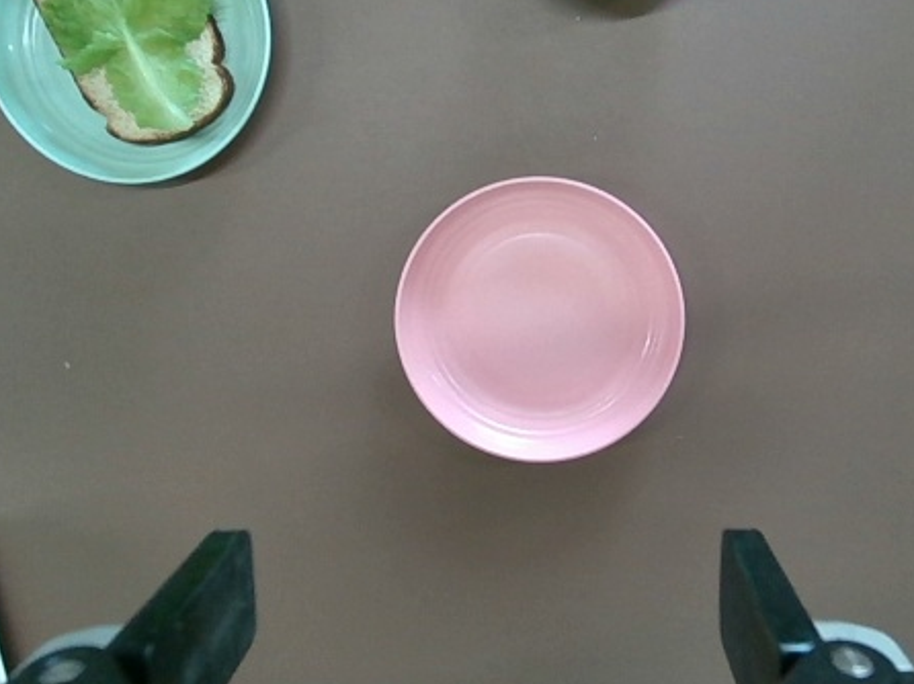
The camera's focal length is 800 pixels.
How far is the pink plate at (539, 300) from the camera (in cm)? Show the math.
Actual size ≈ 19.7 cm
Opposite edges: (396, 319), (683, 319)
Apparent size = 683 - 396 = 287 px
Depth = focal length * actual size / apparent size = 800 * 19.7 / 287 = 54.9 cm
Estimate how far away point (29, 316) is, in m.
0.58
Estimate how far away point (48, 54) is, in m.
0.55
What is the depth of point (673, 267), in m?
0.56
